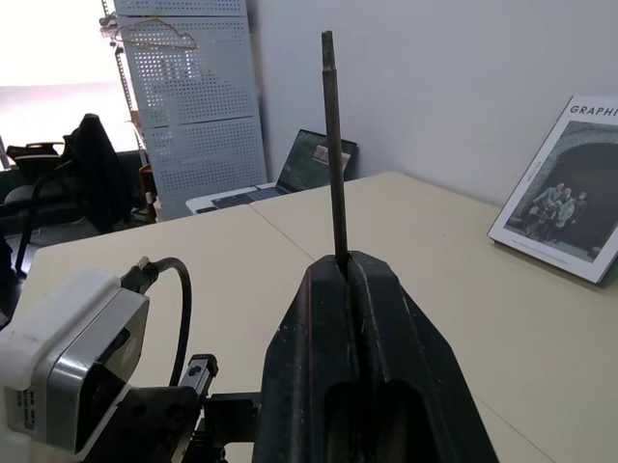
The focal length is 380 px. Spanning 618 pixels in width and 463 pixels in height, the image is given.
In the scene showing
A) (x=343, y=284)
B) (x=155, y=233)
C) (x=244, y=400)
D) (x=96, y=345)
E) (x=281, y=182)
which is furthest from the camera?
(x=281, y=182)

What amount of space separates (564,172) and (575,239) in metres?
0.11

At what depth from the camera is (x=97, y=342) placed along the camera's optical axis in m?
0.12

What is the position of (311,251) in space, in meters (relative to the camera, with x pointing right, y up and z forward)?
(0.012, -0.041, 0.631)

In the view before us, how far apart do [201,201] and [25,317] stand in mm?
1281

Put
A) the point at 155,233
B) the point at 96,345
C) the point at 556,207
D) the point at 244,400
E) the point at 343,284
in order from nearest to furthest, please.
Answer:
the point at 343,284 < the point at 96,345 < the point at 244,400 < the point at 556,207 < the point at 155,233

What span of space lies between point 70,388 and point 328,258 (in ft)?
0.28

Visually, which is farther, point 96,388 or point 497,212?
point 497,212

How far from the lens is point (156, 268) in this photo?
18.8 cm

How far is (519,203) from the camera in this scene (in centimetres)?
59.5

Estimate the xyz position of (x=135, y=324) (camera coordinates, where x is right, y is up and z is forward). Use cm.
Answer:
(-6.3, -3.7, 14.1)

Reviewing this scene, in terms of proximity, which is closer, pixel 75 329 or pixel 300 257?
pixel 75 329

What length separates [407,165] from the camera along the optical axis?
1.00m

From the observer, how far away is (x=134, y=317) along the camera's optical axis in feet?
0.45

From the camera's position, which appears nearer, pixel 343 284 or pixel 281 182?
pixel 343 284

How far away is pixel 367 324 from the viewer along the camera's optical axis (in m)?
0.07

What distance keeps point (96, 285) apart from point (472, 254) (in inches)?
22.65

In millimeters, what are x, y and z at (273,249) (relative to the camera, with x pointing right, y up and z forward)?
(-51, -38, 647)

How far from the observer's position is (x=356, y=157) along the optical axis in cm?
121.0

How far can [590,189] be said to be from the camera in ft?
1.73

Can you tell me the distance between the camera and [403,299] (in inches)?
2.92

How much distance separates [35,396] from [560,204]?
633 mm

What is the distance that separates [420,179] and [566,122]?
1.268 feet
